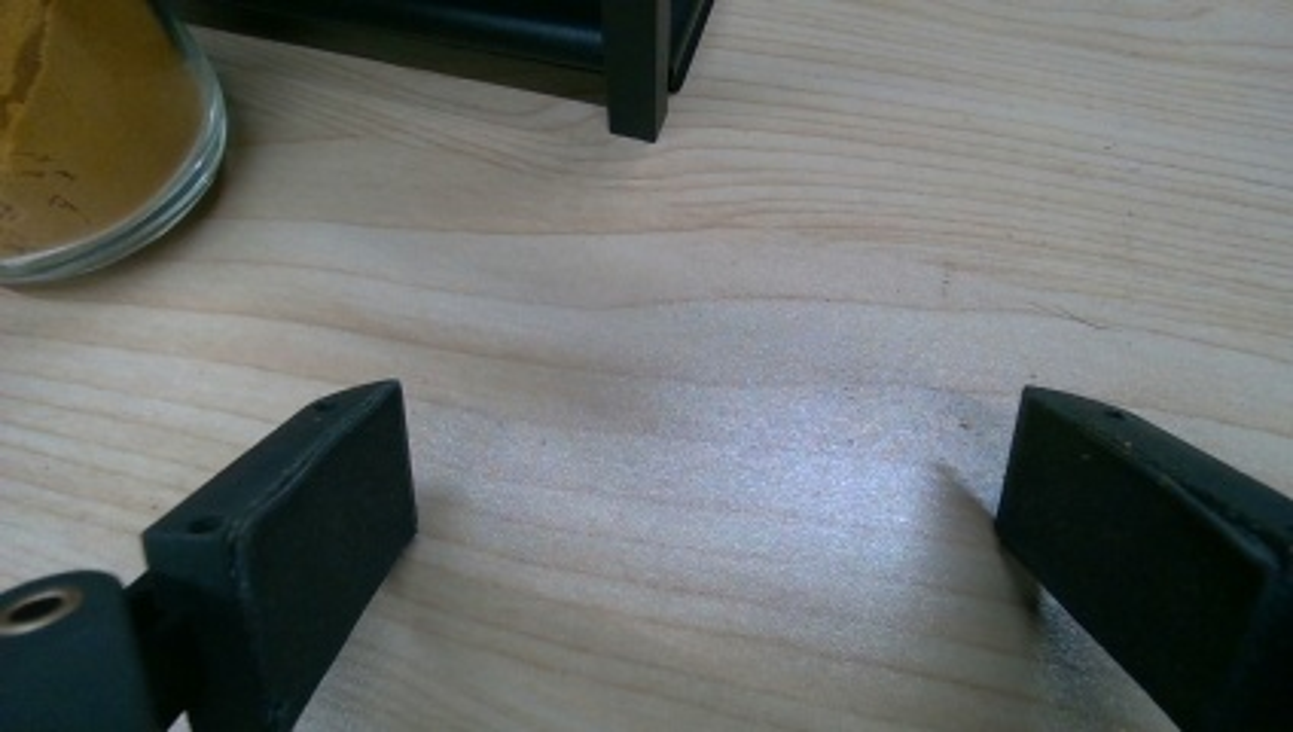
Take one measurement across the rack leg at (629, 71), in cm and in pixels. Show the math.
Physical size ≈ 1.5 cm
Edge pixels: (605, 71), (666, 71)
Apparent size = 666 - 605 = 61 px
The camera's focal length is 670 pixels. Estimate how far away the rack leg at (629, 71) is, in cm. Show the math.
Distance from the camera = focal length · physical size / apparent size = 670 · 1.5 / 61 = 16.5 cm
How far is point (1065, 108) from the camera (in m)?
0.176
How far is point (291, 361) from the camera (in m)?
0.156
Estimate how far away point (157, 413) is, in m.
0.152
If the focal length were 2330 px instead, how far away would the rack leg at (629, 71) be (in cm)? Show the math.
Distance from the camera = focal length · physical size / apparent size = 2330 · 1.5 / 61 = 57.3 cm
